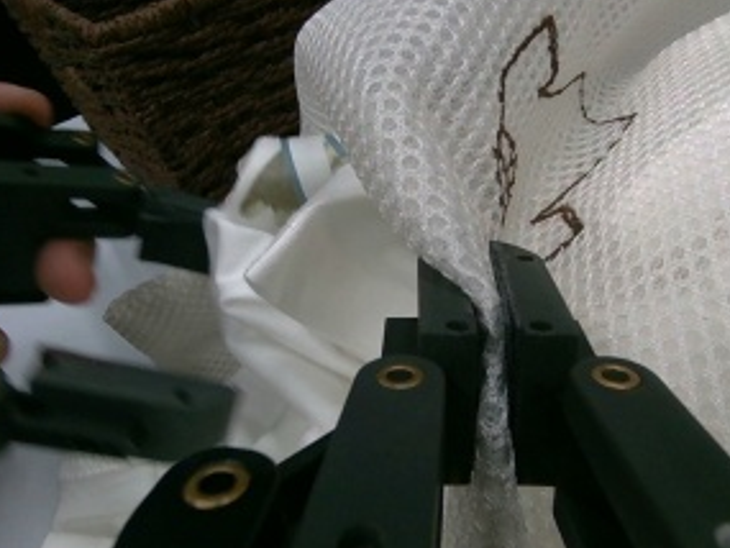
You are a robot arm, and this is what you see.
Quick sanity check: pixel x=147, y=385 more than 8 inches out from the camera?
No

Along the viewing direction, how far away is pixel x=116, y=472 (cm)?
Approximately 21.6 centimeters.

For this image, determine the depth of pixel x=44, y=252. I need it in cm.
It's roughly 15.6 centimeters from the lens.

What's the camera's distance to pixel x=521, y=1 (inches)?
I'd say 4.4 inches.

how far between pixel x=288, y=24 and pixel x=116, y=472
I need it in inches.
About 7.4 inches apart.

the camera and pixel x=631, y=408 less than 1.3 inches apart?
No

